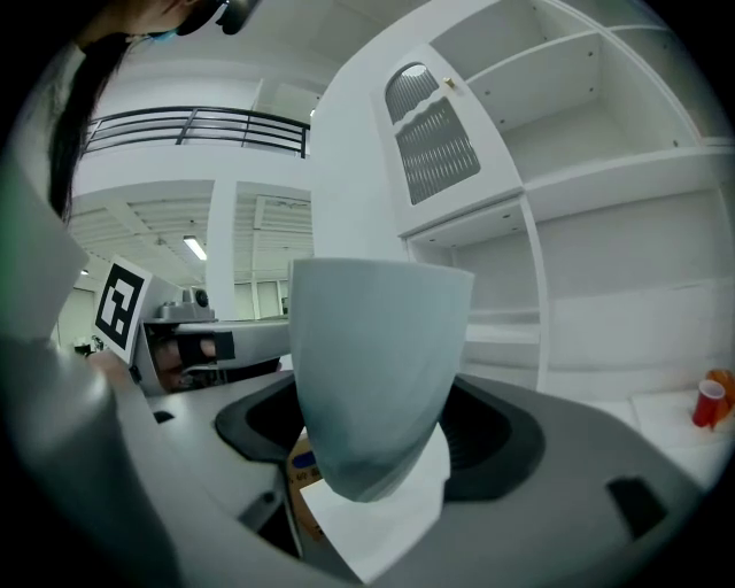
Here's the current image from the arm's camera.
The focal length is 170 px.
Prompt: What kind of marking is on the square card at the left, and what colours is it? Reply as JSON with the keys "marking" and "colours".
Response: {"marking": "square fiducial marker pattern", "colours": ["black", "white"]}

Prompt: Estimate how far the cup at x=373, y=378 lies from the spot at x=341, y=386 in the physical scene. Answer in centimetres. Format: JSON
Response: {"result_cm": 1.1}

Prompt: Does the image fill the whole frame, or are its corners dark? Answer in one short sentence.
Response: The corners are dark, as is typical of a fisheye lens.

Prompt: Is the cup at x=373, y=378 or is the spot at x=486, y=332 the farther one from the camera? Format: JSON
Response: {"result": "spot at x=486, y=332"}

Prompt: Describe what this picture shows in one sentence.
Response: A wide-angle view from a gripper shows a pale blue-grey cup held up close, with white shelving behind it and a black railing on an upper level.

Prompt: Depth check: is the spot at x=296, y=230 in front of the spot at x=348, y=213 from the camera's point of view? Format: JSON
Response: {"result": false}

Prompt: Need the closer of the spot at x=223, y=210 and the spot at x=341, y=386 to the camera. Format: JSON
Response: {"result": "spot at x=341, y=386"}

